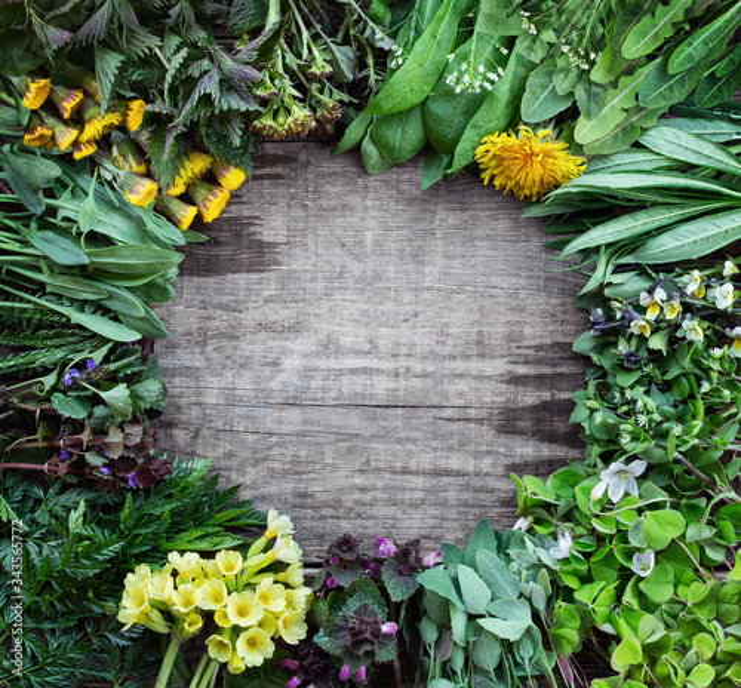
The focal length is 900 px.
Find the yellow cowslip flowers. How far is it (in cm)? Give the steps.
Location: (226, 595)
Endpoints: (119, 614), (307, 587)
Apparent span = sqrt((307 - 119)**2 + (614 - 587)**2) = 190 px
True span ~ 7.6 cm
Depth = focal length * true span / apparent span = 900 * 7.6 / 190 = 36.0 cm
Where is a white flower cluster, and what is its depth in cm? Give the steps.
Location: (473, 77)
Endpoints: (445, 80), (500, 77)
Apparent span = sqrt((500 - 445)**2 + (80 - 77)**2) = 55 px
True span ~ 2.3 cm
Depth = focal length * true span / apparent span = 900 * 2.3 / 55 = 37.6 cm
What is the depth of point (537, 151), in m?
0.367
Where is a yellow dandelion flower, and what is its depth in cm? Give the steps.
Location: (526, 162)
Endpoints: (476, 157), (584, 168)
Apparent span = sqrt((584 - 476)**2 + (168 - 157)**2) = 109 px
True span ~ 4.5 cm
Depth = focal length * true span / apparent span = 900 * 4.5 / 109 = 37.2 cm
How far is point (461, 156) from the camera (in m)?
0.380
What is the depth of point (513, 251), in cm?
39.9
